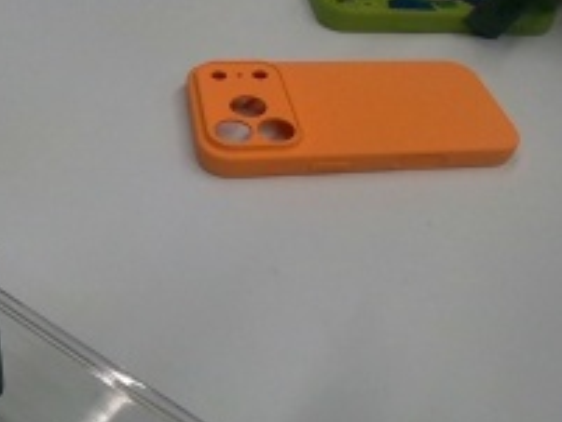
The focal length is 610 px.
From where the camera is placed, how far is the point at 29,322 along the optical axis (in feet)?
0.66

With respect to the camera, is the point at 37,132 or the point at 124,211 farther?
the point at 37,132

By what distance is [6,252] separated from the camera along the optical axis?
0.724 ft

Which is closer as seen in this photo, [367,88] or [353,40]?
[367,88]

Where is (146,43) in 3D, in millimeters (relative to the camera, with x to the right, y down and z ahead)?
(-74, -92, 333)

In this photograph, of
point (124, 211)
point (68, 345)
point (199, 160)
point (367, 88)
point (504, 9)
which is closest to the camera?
point (68, 345)

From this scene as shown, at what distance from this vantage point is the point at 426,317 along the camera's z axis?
22.7cm

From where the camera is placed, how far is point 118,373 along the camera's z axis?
0.19m

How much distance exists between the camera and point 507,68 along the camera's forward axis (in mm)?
361

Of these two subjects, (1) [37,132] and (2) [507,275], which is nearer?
(2) [507,275]

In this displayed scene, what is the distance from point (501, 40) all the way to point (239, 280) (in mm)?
252

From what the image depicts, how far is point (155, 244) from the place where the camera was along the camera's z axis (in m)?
0.23

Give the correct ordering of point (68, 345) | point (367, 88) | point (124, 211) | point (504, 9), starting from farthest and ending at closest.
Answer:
1. point (504, 9)
2. point (367, 88)
3. point (124, 211)
4. point (68, 345)

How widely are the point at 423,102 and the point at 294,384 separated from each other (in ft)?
0.55

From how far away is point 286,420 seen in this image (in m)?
0.19

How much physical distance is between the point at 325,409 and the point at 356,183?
111 millimetres

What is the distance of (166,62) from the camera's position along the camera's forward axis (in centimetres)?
32.2

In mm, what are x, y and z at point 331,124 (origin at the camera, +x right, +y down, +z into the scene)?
(22, -39, 282)

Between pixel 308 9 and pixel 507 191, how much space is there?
6.82 inches

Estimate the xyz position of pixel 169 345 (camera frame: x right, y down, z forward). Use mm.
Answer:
(-38, 46, 203)

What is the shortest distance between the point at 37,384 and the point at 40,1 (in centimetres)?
25.1

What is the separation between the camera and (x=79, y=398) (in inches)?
7.28

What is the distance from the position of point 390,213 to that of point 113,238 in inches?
4.57
